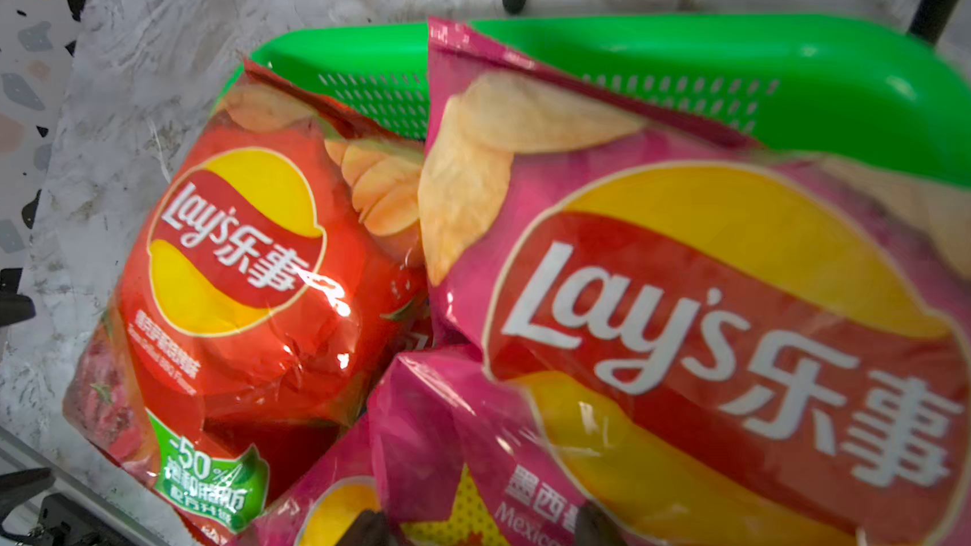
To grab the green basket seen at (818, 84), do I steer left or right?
right
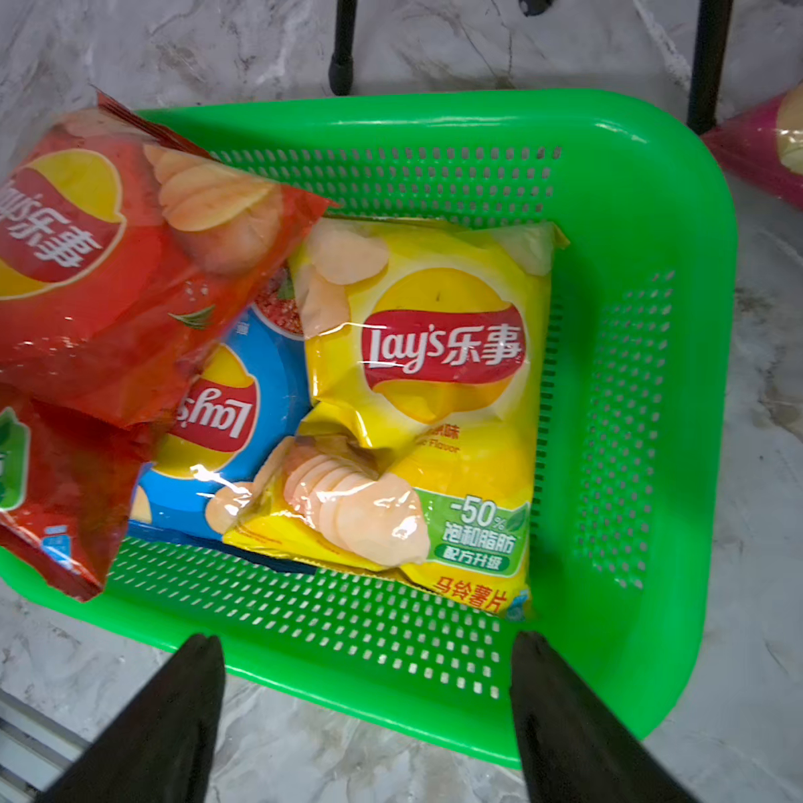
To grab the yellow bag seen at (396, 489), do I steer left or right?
right
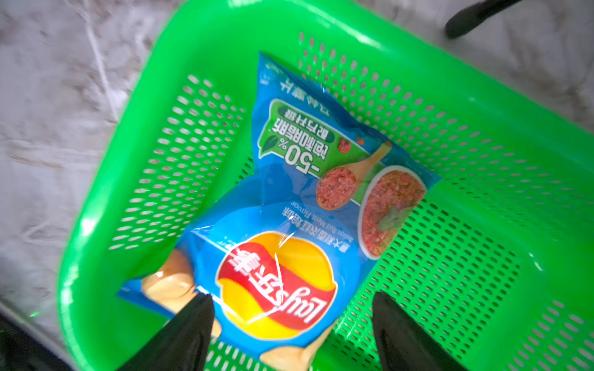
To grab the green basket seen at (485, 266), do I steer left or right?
right
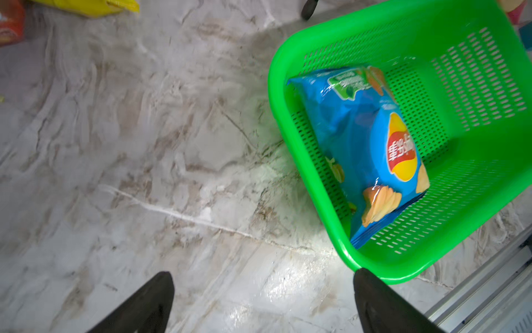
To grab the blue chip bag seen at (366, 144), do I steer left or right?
right
